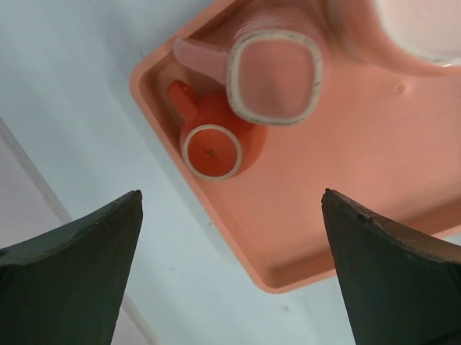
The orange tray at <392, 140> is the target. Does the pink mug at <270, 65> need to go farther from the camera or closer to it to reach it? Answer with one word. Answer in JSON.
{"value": "farther"}
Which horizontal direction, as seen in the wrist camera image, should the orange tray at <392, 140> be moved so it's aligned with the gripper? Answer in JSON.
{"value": "left"}
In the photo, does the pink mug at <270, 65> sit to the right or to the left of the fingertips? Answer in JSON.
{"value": "right"}
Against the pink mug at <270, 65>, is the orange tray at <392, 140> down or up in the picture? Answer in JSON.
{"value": "down"}
